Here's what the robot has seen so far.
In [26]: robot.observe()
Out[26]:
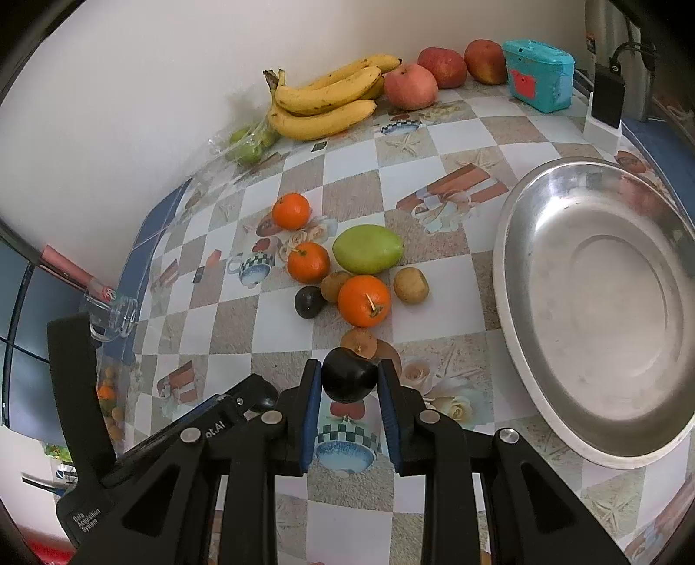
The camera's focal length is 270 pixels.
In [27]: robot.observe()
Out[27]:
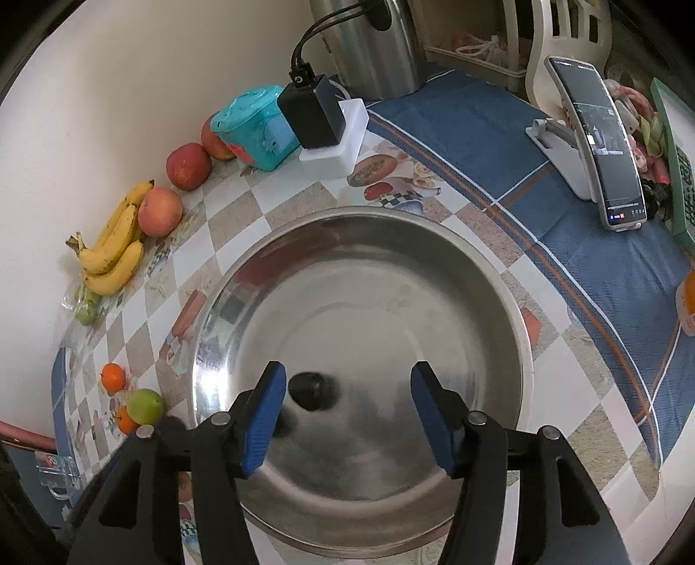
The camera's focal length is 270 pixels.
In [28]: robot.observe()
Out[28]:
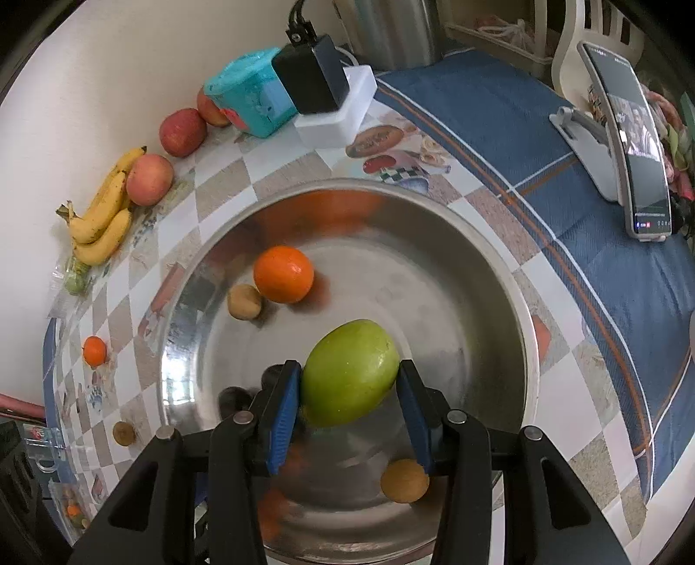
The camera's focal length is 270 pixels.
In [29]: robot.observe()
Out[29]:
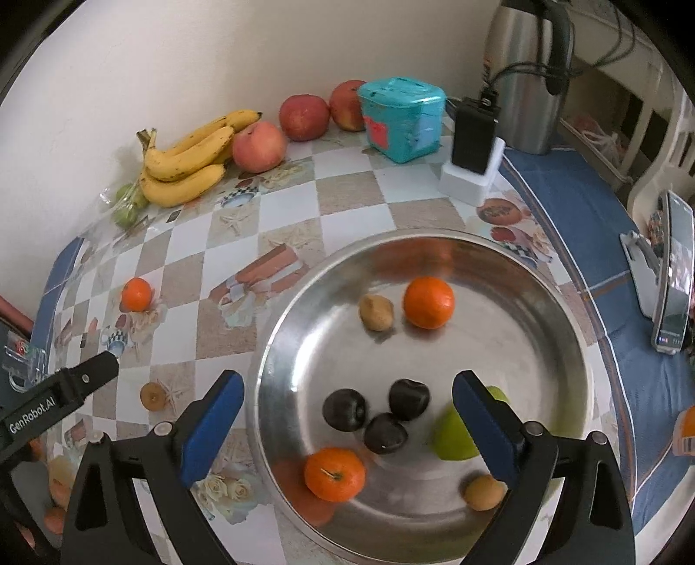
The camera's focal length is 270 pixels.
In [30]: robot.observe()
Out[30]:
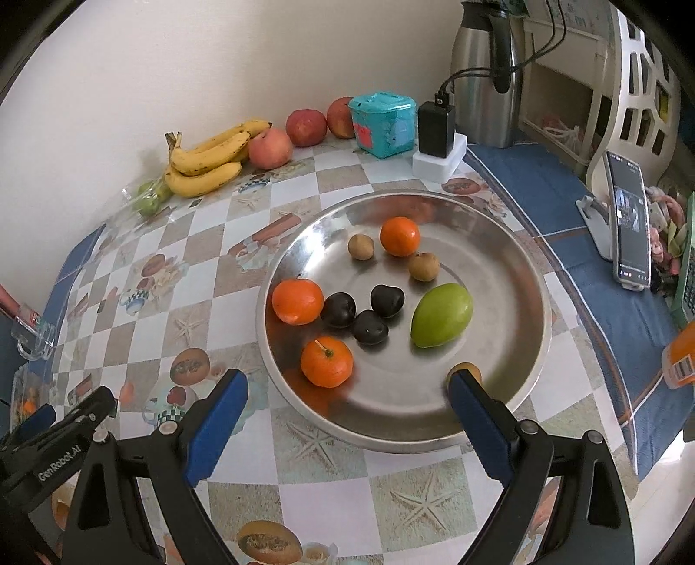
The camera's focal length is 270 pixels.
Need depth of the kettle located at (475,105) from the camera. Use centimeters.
Approximately 31.7cm
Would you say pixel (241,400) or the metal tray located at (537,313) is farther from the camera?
The metal tray located at (537,313)
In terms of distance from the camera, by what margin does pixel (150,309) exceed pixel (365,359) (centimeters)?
Approximately 7.2cm
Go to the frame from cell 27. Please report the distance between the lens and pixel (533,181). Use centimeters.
Approximately 18.2cm
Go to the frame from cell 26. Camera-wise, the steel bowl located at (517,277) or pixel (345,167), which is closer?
The steel bowl located at (517,277)
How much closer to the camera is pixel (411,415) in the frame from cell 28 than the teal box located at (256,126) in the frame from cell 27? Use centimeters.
13.9cm
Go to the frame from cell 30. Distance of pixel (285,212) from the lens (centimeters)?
Approximately 31.5cm
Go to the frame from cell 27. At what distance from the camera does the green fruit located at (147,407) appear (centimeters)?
Approximately 19.2cm
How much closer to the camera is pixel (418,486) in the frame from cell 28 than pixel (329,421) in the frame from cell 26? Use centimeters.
7.6cm
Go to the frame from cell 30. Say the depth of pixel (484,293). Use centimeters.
Approximately 21.4cm
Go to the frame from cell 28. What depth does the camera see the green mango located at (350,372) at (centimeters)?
Approximately 10.5cm
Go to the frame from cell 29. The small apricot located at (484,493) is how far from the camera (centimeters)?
Approximately 11.5cm
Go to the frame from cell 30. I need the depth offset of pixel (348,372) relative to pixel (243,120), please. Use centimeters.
Approximately -23.7cm
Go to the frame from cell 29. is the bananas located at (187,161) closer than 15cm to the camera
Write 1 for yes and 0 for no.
0
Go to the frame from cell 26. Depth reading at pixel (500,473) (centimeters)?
Approximately 5.3cm
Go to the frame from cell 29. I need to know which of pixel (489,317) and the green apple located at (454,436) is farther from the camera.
Pixel (489,317)
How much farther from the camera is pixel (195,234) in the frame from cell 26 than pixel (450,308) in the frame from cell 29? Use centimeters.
20.6cm
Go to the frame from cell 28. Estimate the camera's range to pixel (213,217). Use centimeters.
Approximately 22.5cm
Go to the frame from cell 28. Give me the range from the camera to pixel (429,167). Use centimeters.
Approximately 17.7cm
